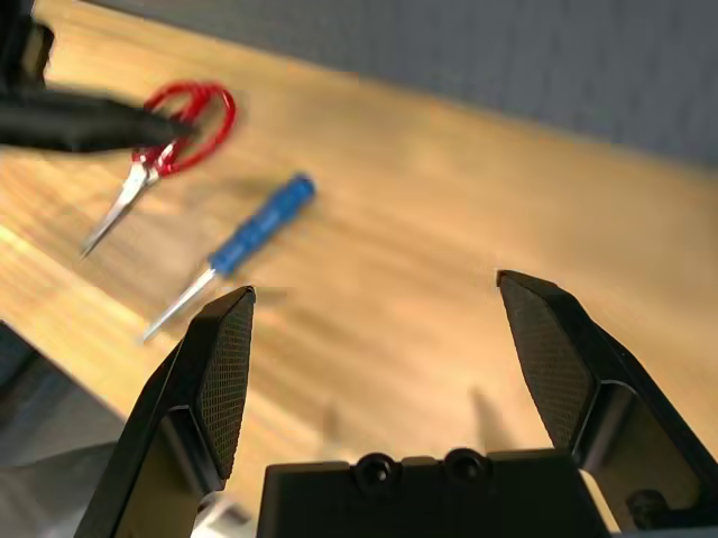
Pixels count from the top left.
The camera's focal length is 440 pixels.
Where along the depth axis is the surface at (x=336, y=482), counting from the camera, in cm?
Approx. 6.3 centimetres.
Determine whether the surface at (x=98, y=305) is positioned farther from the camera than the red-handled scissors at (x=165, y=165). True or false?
False.
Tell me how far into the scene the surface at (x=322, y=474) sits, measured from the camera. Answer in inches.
Approx. 2.5 inches.
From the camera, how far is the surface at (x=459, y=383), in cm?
Approx. 25.5 centimetres.
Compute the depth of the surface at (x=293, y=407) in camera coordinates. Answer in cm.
Approx. 26.2 centimetres.
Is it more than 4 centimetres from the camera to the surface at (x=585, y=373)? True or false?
True.
